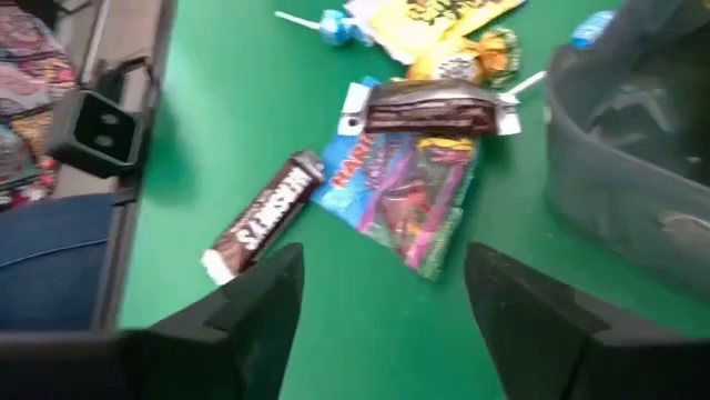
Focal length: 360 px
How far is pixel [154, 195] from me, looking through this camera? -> 0.253 m
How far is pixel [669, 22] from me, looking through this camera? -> 0.155 m
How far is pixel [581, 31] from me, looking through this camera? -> 0.164 m
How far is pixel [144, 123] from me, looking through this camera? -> 0.277 m
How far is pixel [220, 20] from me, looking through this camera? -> 0.299 m
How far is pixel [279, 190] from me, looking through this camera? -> 0.201 m
